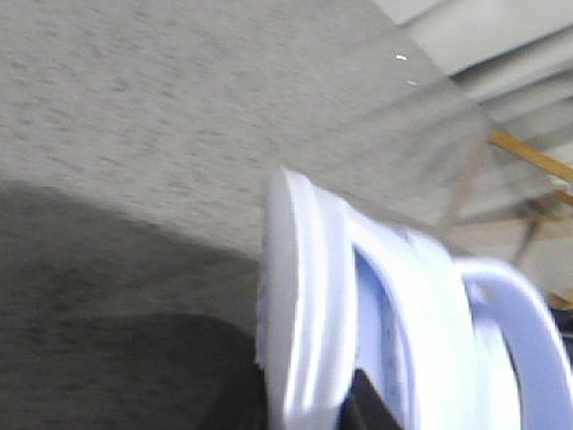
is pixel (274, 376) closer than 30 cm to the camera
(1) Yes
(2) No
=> (1) Yes
